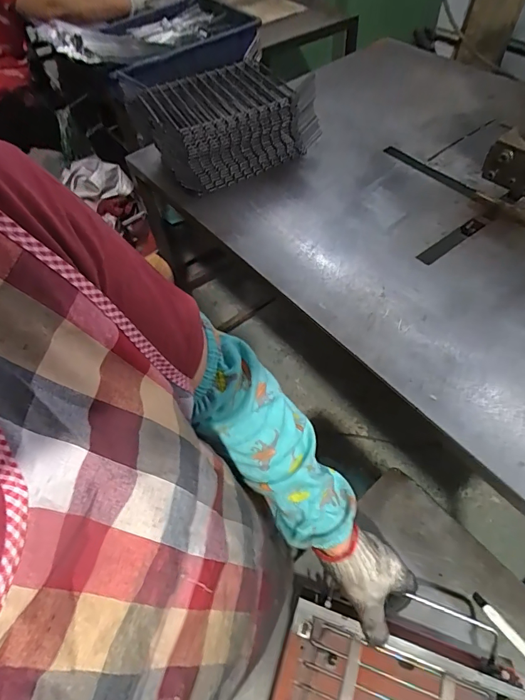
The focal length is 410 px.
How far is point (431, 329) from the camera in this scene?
575mm

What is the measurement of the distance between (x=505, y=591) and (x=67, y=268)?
593 millimetres

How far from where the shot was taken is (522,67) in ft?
7.200

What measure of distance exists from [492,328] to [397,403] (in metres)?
0.819

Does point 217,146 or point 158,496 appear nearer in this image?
point 158,496

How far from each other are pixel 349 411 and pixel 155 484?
127.5 centimetres

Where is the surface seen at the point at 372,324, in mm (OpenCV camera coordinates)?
(155, -36, 584)

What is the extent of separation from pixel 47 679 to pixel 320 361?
131.6 cm

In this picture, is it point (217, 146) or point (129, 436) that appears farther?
point (217, 146)

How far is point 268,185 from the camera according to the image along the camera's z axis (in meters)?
0.783

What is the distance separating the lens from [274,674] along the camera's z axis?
473 millimetres

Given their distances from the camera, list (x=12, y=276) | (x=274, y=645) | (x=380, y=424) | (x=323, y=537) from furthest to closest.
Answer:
(x=380, y=424) → (x=274, y=645) → (x=323, y=537) → (x=12, y=276)

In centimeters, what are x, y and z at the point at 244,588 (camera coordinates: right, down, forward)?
(-1.3, 18.0, 31.2)

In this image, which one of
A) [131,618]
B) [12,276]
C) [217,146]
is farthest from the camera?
[217,146]

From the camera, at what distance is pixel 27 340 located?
0.187 m

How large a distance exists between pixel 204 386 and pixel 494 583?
0.450 m

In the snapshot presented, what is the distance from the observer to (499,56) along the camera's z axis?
2.213 m

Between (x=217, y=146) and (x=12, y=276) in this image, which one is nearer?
(x=12, y=276)

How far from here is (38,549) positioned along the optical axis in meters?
0.168

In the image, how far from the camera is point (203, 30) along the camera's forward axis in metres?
1.063

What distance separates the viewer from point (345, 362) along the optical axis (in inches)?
54.23

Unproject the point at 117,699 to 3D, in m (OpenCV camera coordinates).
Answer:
(-0.069, 0.166, 0.197)

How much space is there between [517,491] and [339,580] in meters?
0.211
